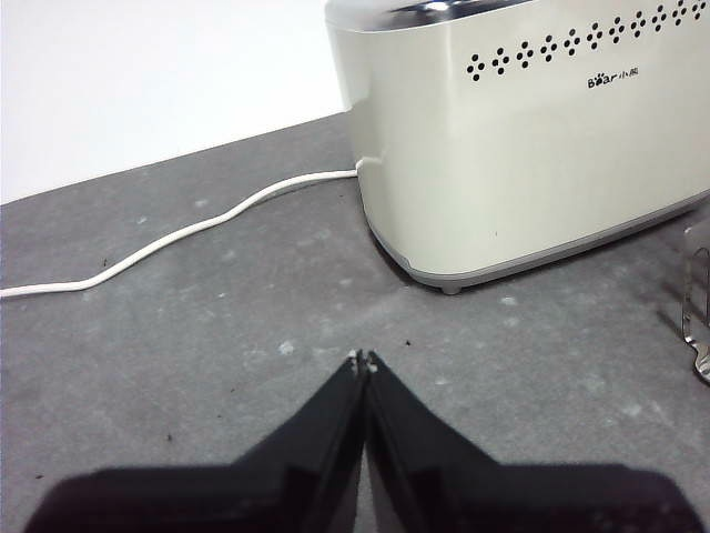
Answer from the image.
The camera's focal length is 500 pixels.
which is nearer, the surface at (457,178) or the surface at (412,430)
Tell me briefly. -> It's the surface at (412,430).
which is nearer, the surface at (619,47) or the surface at (113,299)
Tell me briefly. -> It's the surface at (619,47).
What's the distance to the surface at (363,81) from the camera position? Use cm. Tell me briefly. -> About 28.7 cm from the camera.
